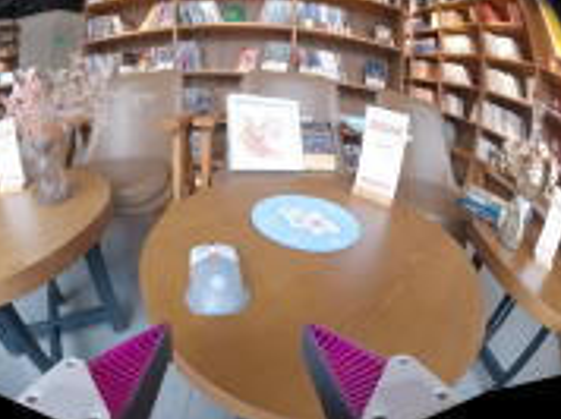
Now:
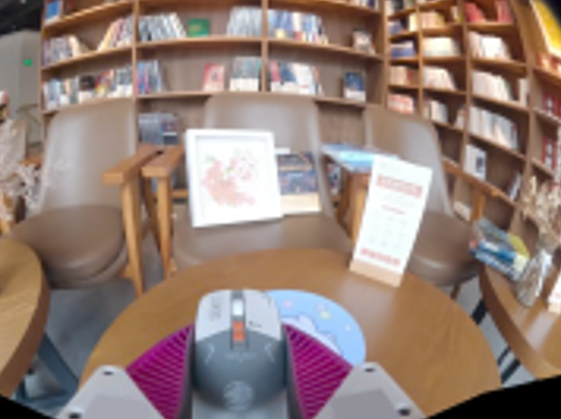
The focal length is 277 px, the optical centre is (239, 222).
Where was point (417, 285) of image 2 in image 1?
[405, 208]
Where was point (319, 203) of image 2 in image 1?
[335, 163]
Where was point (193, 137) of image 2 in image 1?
[233, 100]
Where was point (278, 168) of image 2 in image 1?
[302, 132]
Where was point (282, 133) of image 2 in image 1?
[306, 105]
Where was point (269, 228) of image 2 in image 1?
[292, 176]
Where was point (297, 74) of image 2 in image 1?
[323, 60]
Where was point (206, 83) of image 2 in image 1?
[240, 64]
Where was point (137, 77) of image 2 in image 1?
[177, 55]
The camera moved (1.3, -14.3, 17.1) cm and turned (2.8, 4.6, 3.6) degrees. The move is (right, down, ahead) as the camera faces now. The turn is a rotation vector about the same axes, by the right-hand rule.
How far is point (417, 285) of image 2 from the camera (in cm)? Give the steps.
In image 1: (405, 208)
Lens distortion: too large to triangulate
Depth ≈ 42.8 cm
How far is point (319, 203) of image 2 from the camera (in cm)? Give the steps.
In image 1: (335, 163)
Lens distortion: too large to triangulate
Depth ≈ 93.0 cm
